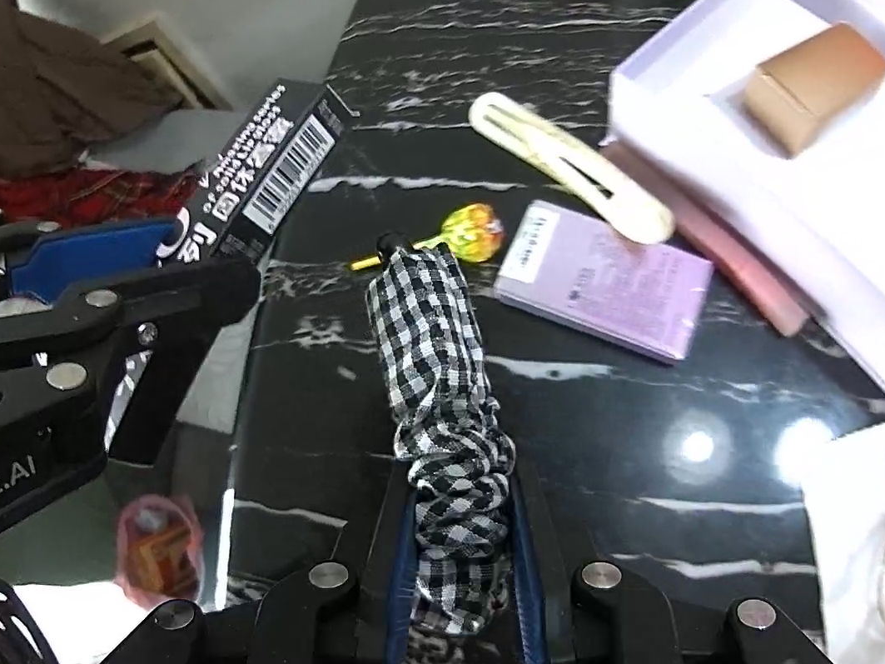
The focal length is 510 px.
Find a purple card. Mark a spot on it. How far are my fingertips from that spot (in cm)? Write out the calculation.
Where the fingertips would meet: at (469, 481), depth ≈ 12.9 cm
Purple card: at (569, 270), depth ≈ 22.6 cm
Ahead = object depth − fingertip depth = 22.6 − 12.9 = 9.7 cm
Right of the fingertips ≈ 4.6 cm
Down from the fingertips ≈ -6.8 cm
Distance = √(ahead² + right² + down²) = √(9.7² + 4.6² + (-6.8)²) = 12.7 cm
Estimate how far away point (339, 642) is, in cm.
6.5
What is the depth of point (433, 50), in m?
0.30
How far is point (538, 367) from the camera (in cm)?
23.4
